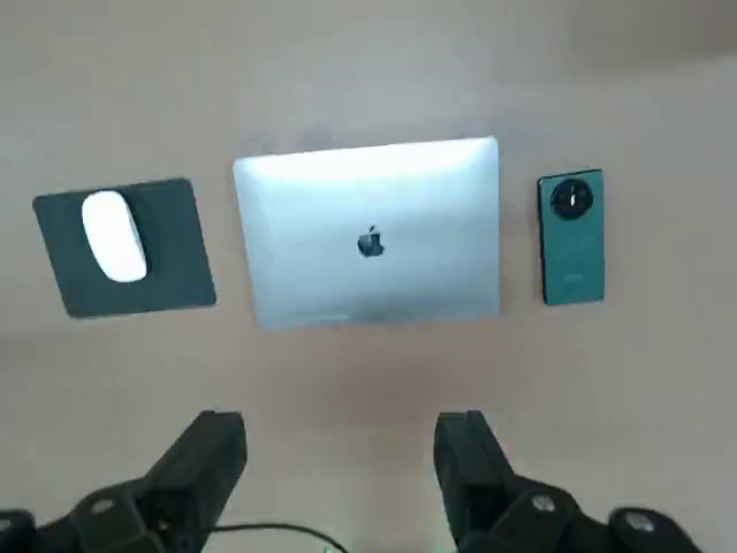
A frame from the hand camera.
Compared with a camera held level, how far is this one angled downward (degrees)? 75°
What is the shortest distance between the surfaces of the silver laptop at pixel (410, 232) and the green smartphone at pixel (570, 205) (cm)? 4 cm
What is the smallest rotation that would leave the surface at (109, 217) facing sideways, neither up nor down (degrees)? 87°
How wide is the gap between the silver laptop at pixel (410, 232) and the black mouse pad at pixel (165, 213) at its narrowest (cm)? 5 cm
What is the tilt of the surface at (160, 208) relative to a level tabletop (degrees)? 0°
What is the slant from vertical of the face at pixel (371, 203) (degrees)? 90°
